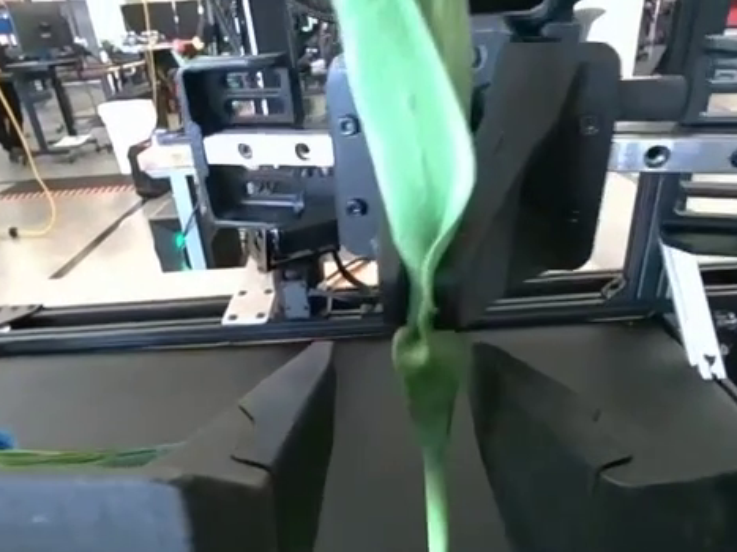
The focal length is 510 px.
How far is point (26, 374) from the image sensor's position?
512mm

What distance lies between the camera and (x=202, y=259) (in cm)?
169.9

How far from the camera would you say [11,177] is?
4742 millimetres

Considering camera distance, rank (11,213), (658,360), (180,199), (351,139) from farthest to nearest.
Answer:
1. (11,213)
2. (180,199)
3. (658,360)
4. (351,139)

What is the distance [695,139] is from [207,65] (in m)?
0.140

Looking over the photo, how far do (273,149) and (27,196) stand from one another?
5129 millimetres

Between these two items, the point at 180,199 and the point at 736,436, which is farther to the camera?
the point at 180,199

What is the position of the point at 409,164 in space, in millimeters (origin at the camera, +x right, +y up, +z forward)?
(6, 16, 73)

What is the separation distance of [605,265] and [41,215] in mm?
4290

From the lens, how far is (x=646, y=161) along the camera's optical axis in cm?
13.5

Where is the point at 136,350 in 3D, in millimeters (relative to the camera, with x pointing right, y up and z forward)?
(-246, -80, 538)

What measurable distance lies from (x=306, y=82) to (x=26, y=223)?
14.345 ft

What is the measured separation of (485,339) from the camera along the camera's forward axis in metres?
0.514

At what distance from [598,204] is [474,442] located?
0.310 meters

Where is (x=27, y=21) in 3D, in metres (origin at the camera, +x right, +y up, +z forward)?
(-3.032, 2.267, 4.481)

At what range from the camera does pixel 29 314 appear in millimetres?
593

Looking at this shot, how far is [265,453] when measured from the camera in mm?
60

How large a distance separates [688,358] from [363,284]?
0.324 meters

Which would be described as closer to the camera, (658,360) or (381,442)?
(381,442)

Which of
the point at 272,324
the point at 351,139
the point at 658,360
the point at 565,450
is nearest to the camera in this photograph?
the point at 565,450

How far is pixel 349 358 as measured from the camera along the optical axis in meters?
0.502

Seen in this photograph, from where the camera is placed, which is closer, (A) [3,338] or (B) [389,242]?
(B) [389,242]

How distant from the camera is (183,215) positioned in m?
1.642
